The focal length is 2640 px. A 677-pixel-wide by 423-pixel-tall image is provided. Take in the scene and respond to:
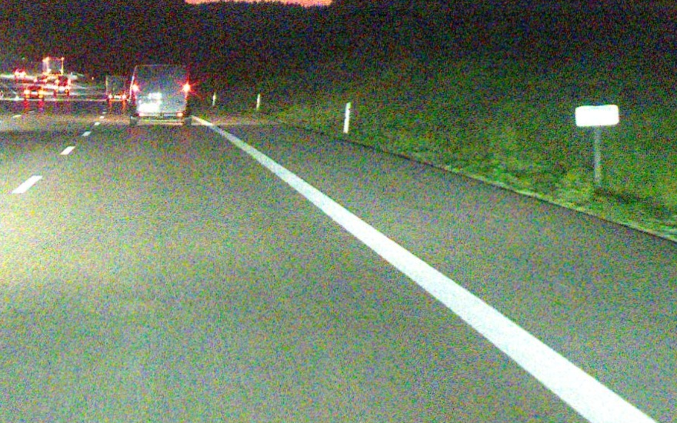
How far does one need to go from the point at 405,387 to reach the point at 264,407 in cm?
129

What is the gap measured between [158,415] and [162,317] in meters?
4.75

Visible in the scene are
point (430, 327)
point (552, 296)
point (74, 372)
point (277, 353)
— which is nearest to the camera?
point (74, 372)

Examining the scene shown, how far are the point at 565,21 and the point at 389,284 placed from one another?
5394 cm

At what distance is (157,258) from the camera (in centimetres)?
2181

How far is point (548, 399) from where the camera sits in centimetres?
1280

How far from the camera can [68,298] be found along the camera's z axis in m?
18.0

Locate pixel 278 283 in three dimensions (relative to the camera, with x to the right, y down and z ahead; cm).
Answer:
(-45, 53, 1957)

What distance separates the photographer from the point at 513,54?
73.9 metres

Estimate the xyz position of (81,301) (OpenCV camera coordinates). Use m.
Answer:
(-1.73, 0.61, 17.76)

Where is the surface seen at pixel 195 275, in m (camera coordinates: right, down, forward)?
(-1.07, 0.48, 19.80)

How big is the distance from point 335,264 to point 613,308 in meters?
4.08

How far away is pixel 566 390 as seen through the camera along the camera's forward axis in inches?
522

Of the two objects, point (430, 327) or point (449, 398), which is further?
point (430, 327)

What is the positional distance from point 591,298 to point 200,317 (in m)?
3.41

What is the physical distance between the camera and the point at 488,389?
43.2 ft

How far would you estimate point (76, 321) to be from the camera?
644 inches

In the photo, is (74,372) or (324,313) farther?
(324,313)

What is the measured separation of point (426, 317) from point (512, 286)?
8.47ft

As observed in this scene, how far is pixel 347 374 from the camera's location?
1368 cm

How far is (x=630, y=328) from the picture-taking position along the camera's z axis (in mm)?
16651

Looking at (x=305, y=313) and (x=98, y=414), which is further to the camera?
(x=305, y=313)

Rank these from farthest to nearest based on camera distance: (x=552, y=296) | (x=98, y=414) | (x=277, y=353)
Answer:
1. (x=552, y=296)
2. (x=277, y=353)
3. (x=98, y=414)
